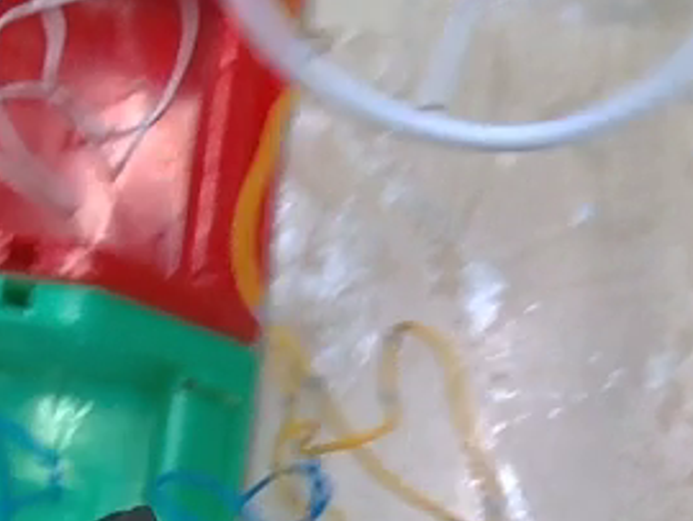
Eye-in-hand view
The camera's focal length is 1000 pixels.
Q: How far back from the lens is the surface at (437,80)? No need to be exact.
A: About 35 cm.
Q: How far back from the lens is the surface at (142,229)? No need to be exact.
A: About 32 cm.
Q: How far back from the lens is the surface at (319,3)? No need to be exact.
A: About 35 cm.
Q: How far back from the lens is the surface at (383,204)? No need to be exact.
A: About 34 cm.
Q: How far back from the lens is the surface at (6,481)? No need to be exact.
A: About 30 cm.
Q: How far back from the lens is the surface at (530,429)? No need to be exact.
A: About 33 cm.
